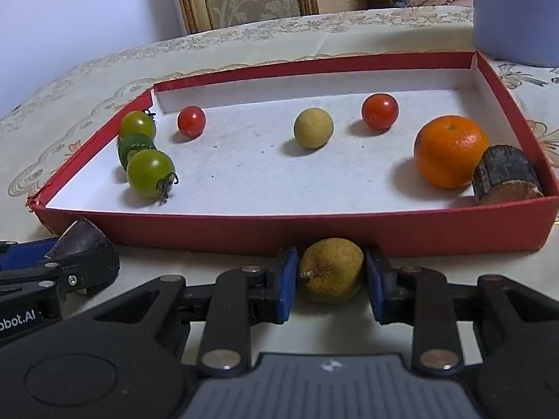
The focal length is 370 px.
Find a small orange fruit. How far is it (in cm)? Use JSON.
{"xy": [450, 145], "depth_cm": 19.0}
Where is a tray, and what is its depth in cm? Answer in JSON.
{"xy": [251, 191], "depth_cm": 22.9}
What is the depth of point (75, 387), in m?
0.041
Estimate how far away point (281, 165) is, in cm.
24.8
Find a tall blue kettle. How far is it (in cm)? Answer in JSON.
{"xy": [535, 1], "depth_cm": 31.6}
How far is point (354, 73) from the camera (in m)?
0.311
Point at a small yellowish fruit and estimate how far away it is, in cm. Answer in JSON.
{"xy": [314, 124], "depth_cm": 24.7}
